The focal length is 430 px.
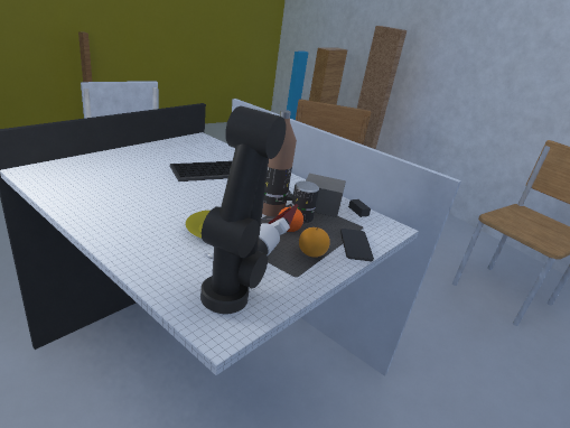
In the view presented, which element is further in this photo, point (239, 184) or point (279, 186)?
point (279, 186)

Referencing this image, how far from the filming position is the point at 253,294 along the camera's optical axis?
97.4 cm

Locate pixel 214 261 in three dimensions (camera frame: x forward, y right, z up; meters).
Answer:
(0.877, -0.146, -0.098)

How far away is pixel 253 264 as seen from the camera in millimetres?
877

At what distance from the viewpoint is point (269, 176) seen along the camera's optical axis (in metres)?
1.260

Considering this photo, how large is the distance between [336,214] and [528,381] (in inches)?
53.29

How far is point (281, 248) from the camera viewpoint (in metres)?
1.163

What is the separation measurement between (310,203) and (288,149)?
0.172 meters

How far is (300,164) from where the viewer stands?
73.22 inches

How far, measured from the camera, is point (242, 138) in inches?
31.34

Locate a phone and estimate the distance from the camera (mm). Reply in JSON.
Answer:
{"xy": [356, 244], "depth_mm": 1221}

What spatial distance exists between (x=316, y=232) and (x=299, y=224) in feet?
0.368

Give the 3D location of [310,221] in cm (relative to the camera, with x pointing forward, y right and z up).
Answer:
(131.2, 7.8, -2.2)

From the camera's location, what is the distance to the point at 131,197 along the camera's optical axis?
1297mm

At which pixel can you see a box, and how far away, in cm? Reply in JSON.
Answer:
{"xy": [328, 194], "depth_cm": 134.4}

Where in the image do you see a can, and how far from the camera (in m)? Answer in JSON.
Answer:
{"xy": [306, 198], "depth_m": 1.264}

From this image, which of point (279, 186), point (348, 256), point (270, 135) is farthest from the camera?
point (279, 186)

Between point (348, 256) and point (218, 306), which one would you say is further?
point (348, 256)

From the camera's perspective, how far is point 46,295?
1.638m

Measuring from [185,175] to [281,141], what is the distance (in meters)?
0.708

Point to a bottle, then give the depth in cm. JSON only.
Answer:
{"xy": [280, 171], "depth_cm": 124.9}
